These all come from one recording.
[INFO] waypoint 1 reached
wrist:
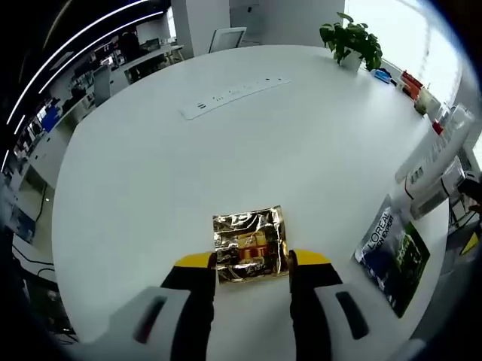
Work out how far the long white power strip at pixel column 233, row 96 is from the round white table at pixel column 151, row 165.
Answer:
Somewhere around 222 millimetres.
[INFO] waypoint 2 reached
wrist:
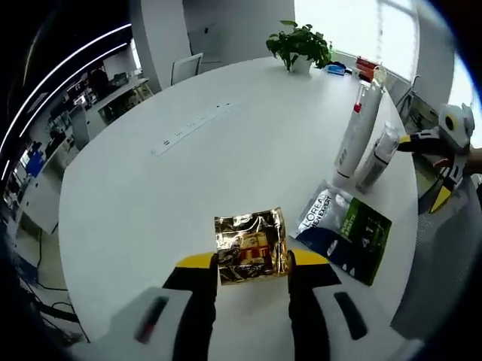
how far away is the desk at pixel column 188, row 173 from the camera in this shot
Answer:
I'd estimate 293 millimetres.
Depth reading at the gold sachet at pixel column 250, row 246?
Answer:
I'd estimate 121 millimetres.
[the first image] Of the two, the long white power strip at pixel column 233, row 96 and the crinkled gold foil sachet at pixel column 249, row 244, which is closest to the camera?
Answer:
The crinkled gold foil sachet is the nearer one.
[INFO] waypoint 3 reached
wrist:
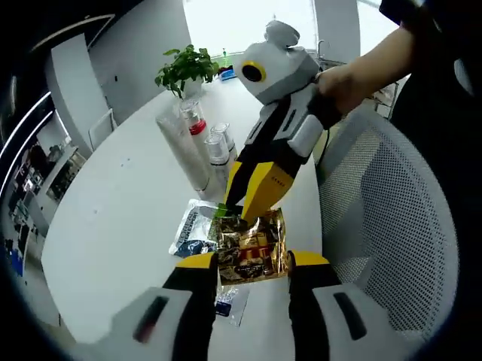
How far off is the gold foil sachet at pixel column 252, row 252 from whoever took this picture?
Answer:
Close to 121 millimetres.
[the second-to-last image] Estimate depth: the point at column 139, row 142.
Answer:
It's roughly 397 millimetres from the lens.
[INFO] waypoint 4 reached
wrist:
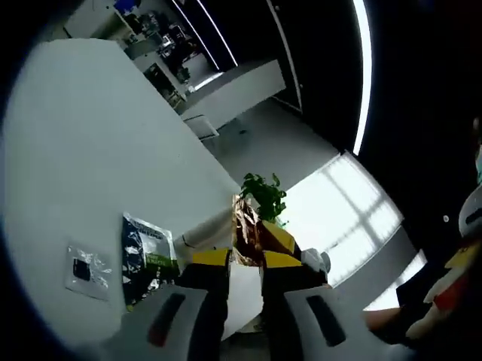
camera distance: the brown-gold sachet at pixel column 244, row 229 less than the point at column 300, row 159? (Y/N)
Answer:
Y.
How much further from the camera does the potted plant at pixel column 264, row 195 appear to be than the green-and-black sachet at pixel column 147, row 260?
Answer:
by 822 millimetres
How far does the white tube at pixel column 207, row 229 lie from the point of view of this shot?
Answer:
Approximately 270 millimetres.
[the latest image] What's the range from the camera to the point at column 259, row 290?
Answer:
Its depth is about 494 millimetres.
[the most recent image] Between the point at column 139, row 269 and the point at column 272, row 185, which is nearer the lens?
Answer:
the point at column 139, row 269
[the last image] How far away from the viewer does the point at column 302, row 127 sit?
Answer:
Somewhere near 3121 millimetres.
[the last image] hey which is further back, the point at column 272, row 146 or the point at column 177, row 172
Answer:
The point at column 272, row 146 is deeper.
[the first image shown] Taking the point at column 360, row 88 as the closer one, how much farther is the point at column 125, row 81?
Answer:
by 803 millimetres
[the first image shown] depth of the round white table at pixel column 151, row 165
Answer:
213 millimetres from the camera.
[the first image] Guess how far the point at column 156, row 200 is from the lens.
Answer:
It's 180 millimetres away.
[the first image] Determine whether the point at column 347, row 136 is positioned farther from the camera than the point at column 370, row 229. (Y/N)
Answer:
Y.
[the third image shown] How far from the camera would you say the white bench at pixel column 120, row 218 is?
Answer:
It's roughly 302 millimetres from the lens.
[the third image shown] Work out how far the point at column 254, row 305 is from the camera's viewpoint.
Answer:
That's 171 millimetres.
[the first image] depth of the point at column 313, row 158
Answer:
It's 207 millimetres away.
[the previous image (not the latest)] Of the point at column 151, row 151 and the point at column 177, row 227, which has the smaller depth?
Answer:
Closer: the point at column 177, row 227
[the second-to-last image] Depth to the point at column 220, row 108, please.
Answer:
It's roughly 609 millimetres from the lens.
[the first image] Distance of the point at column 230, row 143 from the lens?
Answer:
Its depth is about 227 millimetres.
